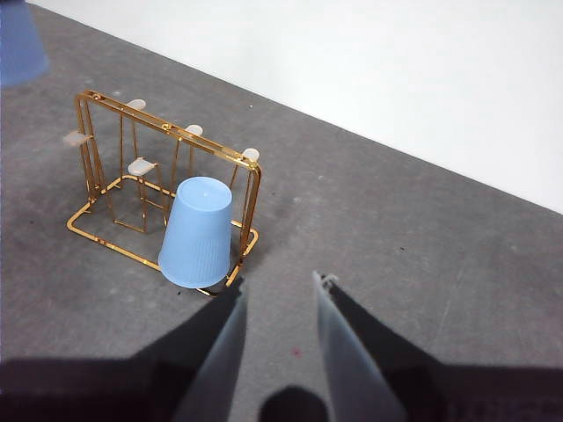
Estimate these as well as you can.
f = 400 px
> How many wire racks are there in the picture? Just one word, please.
One
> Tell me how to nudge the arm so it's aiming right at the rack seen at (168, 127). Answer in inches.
5.0 in to the left, 0.0 in up
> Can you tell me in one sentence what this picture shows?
A robot's wrist camera or hand-held gripper looks down at a dark grey surface, where a light blue upside-down cup rests at a gold-coloured wire rack with pale tips, and part of another blue object shows at the left edge.
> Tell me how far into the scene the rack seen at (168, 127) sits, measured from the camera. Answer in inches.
16.7 in
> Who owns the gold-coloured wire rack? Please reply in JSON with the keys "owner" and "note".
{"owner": null, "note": "The photo doesn't show who owns the rack, so I can't tell."}
